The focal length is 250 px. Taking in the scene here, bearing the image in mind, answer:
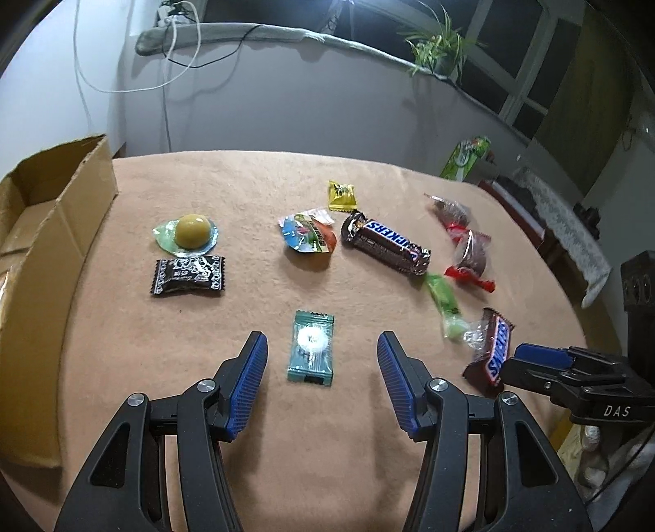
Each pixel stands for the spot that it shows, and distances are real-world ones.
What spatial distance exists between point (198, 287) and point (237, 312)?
0.030 m

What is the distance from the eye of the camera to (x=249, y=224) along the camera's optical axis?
0.194 meters

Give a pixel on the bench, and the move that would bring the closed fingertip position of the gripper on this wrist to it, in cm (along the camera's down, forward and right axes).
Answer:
(254, 184), offset (-12.1, 9.9, -6.7)

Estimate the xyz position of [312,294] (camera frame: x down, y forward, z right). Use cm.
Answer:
(1.4, 16.8, -0.7)

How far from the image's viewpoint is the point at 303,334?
145 millimetres

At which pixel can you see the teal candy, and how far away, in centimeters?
(312, 347), 14.1 centimeters

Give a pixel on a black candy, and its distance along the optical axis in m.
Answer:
(189,276), 0.140 m

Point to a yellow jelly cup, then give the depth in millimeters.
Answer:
[189,232], 158 millimeters

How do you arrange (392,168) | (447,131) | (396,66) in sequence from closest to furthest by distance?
1. (392,168)
2. (396,66)
3. (447,131)

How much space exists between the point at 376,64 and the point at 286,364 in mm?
735

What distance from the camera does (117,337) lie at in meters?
0.108

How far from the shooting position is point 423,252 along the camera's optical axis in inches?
8.19

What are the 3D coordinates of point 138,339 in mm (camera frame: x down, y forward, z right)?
(39, 113, -106)

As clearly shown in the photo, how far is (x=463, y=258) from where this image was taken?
20.9 cm

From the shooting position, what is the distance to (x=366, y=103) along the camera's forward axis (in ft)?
1.952

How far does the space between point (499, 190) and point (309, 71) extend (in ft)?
2.481

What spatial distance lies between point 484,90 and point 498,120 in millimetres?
993

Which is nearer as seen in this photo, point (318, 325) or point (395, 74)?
point (318, 325)

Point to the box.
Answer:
(62,229)

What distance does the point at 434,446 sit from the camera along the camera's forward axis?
5.0 cm

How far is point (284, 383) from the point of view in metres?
0.125

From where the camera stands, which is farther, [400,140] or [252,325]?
[400,140]
